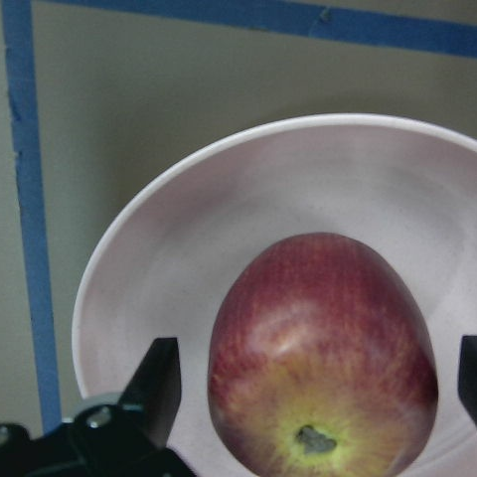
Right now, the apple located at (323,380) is 4.0 cm from the gripper tips.
